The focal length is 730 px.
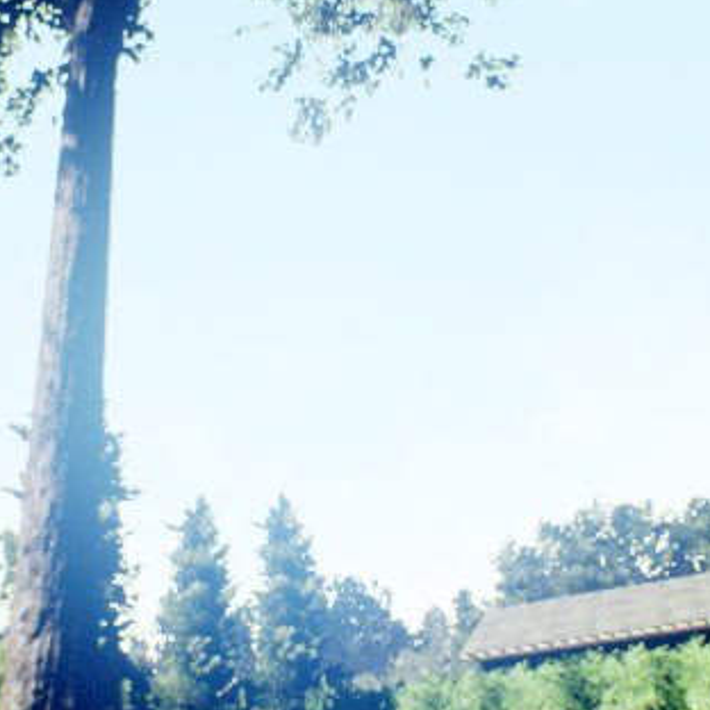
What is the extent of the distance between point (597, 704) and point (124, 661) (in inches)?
1152

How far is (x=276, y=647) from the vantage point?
3493 centimetres

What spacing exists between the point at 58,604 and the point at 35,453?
45.6 inches

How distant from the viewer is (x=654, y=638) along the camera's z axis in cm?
3030

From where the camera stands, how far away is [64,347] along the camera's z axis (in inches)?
233

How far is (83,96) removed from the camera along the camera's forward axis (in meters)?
6.94

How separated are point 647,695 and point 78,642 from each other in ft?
88.5

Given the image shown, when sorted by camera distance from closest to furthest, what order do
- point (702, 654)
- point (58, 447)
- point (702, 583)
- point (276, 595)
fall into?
point (58, 447) → point (702, 654) → point (702, 583) → point (276, 595)

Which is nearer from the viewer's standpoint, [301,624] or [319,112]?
[319,112]

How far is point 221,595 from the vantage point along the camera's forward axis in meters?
29.7

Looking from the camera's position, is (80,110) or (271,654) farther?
(271,654)

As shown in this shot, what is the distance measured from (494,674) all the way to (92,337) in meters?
28.2

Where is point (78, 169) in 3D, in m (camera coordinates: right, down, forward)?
(-2.54, -1.69, 6.60)

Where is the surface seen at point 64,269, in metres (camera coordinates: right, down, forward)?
(-2.51, -0.73, 6.20)

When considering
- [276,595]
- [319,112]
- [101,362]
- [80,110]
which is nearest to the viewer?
[101,362]

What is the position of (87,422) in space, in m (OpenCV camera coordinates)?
(-2.16, 0.54, 5.80)

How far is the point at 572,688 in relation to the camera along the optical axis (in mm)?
28467

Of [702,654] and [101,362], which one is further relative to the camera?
[702,654]

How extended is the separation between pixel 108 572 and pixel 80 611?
20.8m

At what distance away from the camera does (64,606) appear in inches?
203

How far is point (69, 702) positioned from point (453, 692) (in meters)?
28.0

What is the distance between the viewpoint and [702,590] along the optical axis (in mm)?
32306

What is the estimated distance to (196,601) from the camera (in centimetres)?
2909
